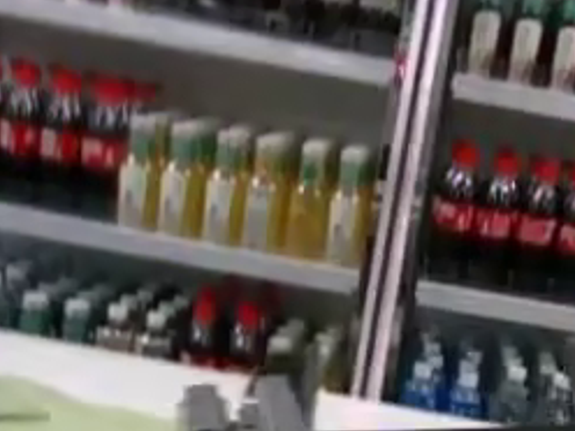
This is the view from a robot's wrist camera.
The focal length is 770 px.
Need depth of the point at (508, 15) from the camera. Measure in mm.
1323 mm
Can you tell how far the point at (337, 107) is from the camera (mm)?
1619 mm
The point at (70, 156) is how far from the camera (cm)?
143.7 cm
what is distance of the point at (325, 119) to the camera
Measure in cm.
163.2 cm
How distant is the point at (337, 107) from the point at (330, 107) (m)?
0.014 m
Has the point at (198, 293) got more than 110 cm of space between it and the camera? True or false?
True
